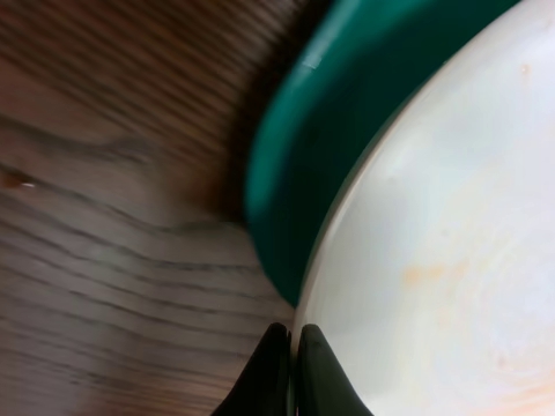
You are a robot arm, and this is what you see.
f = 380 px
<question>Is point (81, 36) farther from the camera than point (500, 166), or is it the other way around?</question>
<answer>Point (500, 166)</answer>
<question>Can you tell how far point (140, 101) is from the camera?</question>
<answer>9.1 centimetres</answer>
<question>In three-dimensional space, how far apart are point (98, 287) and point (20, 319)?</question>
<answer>2.4 centimetres</answer>
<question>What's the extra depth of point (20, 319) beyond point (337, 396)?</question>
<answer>4.9 centimetres</answer>
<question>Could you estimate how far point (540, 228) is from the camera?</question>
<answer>11.7 centimetres</answer>
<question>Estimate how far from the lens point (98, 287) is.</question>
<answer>10.9 centimetres</answer>
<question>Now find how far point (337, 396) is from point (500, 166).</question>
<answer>8.5 centimetres</answer>
